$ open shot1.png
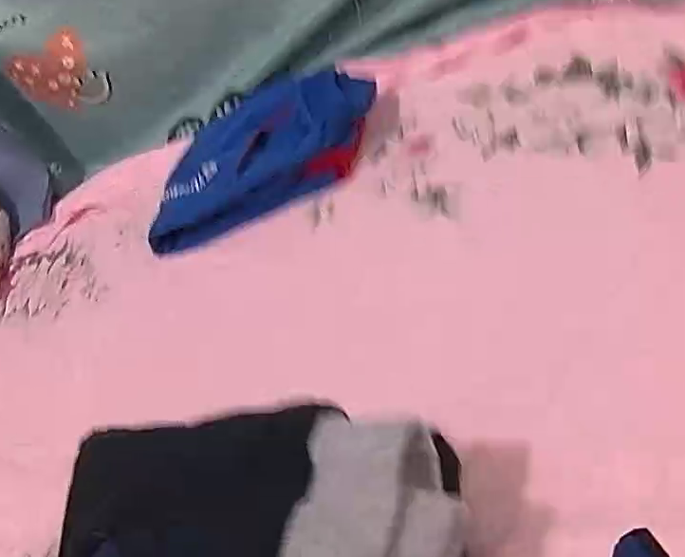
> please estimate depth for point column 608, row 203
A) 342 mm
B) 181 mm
A)
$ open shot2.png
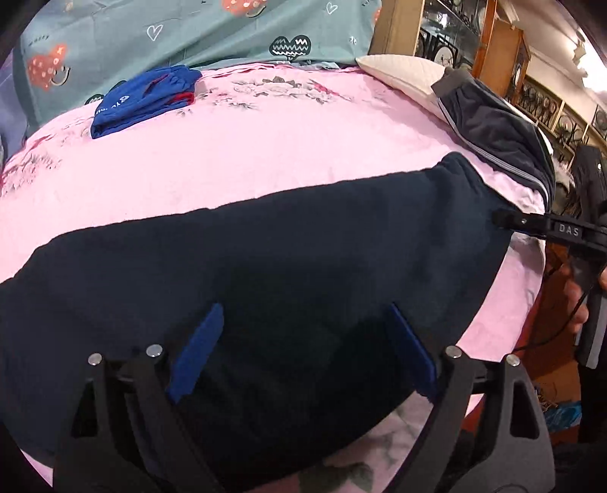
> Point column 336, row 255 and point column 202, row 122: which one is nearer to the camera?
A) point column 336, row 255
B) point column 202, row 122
A)
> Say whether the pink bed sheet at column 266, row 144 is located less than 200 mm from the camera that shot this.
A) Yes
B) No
B)
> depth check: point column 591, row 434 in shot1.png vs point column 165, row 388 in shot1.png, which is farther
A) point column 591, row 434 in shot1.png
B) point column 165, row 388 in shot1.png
B)
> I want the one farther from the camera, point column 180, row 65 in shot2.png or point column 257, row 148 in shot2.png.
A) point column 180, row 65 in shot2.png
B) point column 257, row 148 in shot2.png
A)
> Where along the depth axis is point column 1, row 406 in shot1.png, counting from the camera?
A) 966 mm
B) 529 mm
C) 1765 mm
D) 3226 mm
B)
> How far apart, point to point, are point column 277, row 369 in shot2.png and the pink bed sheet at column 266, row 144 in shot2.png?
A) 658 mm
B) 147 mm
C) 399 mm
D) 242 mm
D)
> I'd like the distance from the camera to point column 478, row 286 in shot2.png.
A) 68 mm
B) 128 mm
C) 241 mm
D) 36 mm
B)
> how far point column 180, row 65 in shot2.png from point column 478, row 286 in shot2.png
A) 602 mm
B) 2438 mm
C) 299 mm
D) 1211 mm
A)
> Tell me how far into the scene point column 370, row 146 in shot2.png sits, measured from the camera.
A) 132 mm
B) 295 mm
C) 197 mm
B)
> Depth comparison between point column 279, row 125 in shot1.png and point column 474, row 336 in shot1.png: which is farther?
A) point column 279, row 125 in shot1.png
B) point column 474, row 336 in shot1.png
A)
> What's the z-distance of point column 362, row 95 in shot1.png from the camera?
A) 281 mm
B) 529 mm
B)
